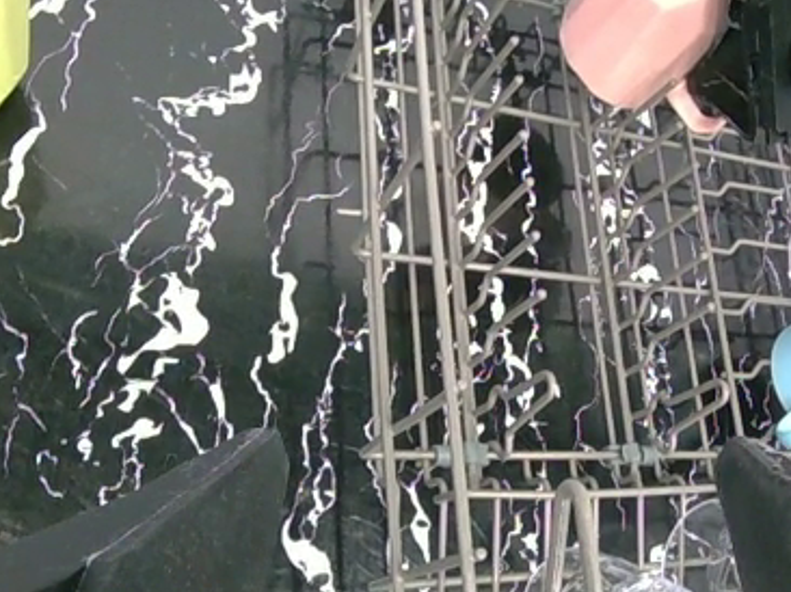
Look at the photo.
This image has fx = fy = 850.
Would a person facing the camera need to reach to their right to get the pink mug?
no
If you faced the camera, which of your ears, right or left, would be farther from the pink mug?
right
